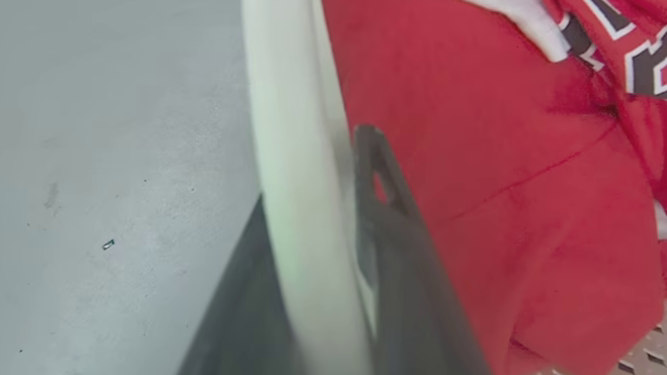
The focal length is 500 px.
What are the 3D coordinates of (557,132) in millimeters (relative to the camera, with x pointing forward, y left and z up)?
(201, -93, 22)

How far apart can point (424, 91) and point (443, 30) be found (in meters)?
0.028

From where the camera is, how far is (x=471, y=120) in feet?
0.664

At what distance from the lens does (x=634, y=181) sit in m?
0.204

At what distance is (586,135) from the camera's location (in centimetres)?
20.2

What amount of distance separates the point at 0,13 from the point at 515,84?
42.4cm

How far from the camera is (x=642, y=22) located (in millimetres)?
189

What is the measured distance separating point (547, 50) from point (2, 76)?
421mm

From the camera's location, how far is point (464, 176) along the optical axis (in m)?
0.202

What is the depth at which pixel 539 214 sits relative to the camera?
0.649 ft

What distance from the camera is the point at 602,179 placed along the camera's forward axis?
7.95 inches

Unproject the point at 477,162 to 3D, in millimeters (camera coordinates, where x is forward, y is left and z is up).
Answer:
(202, -59, 11)

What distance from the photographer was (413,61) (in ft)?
0.658

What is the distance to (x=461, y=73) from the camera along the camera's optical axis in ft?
0.664

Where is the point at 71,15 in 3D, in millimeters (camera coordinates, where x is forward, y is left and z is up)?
(406, 221, 144)
